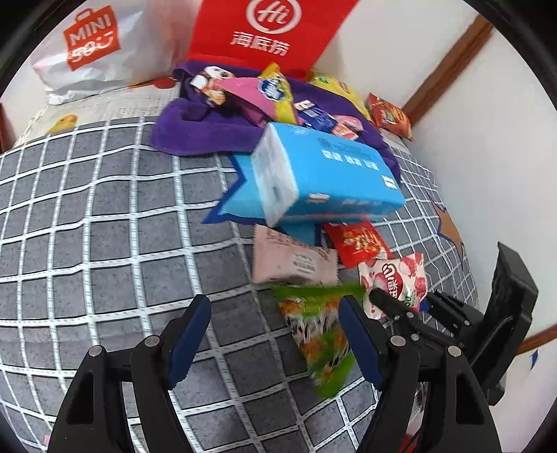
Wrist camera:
What's the camera depth reading for the surface at (269, 97) in cm? Digits only.
20.1
Could you estimate how far the surface at (154, 304) is from the camera in cm? Digits only.
12.6
Determine whether the surface at (450, 169) is positioned at a distance of less than 100 centimeters from the camera. True or false?
true
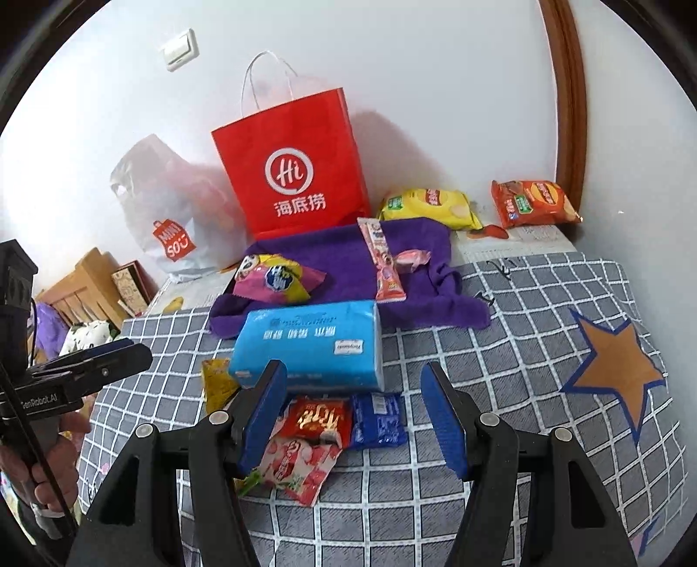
What's the camera depth reading for the surface at (556, 387) in cm? Digits only.
20.7
Could you estimate how far the surface at (177, 121) is from the camera in cm? Digits only.
41.1
Determine whether the surface at (386, 298) is positioned at a distance of less than 18 centimeters from the camera. True or false?
false
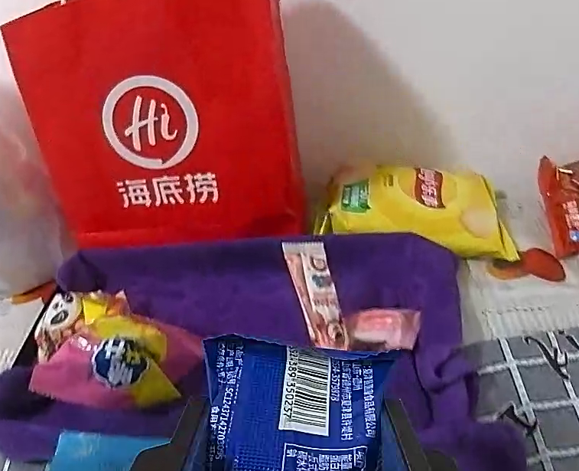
What's the camera depth reading for the surface at (302, 396) in cm? Digits only.
10.9
Could you estimate how far the surface at (211, 86) is from the camera in cm? Digits only.
34.2
Determine whether the surface at (322, 335) is positioned at a distance of less than 19 centimeters from the camera. True or false?
false
